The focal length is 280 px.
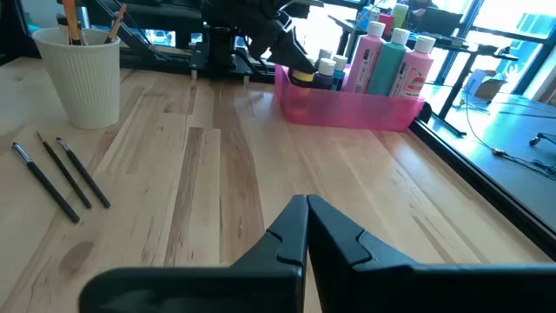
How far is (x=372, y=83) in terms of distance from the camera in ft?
1.758

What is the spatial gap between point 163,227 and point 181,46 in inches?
28.61

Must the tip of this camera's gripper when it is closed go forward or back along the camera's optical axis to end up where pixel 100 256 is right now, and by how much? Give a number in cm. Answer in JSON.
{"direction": "forward", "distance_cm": 11.4}

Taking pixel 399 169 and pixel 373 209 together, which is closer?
pixel 373 209

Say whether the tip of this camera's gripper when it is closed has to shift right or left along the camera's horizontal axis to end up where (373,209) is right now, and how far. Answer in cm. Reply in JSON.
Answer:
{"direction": "right", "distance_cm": 9.4}

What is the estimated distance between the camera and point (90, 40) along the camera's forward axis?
1.160 ft

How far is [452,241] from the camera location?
1.012ft

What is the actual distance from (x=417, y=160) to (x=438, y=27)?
245.7 cm

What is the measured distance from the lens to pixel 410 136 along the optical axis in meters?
0.517

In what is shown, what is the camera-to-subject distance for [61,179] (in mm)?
282

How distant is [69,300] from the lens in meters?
0.193

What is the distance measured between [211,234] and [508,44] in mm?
4564

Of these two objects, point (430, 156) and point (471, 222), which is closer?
point (471, 222)

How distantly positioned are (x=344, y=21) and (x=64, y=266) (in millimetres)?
2544

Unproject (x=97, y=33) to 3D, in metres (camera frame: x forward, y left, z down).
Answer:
(0.354, 0.236, -0.156)

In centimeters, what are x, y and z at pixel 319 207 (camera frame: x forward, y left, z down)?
(9.1, -1.1, 1.6)

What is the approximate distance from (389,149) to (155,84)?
16.79 inches

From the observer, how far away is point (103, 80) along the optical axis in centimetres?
34.1

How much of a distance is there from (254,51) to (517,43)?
14.658 ft

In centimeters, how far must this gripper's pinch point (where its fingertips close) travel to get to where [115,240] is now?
20.6

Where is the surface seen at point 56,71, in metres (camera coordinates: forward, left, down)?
(0.320, 0.261, -0.097)

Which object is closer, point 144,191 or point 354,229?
point 354,229

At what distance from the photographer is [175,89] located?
1.665 ft

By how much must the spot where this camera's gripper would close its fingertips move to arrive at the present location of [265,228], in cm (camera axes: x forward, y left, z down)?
(16.8, 2.8, 5.2)

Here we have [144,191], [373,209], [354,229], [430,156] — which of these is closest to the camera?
[354,229]

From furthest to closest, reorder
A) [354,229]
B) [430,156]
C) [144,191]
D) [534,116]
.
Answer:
[534,116], [430,156], [144,191], [354,229]

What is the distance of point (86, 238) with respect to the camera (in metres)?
0.233
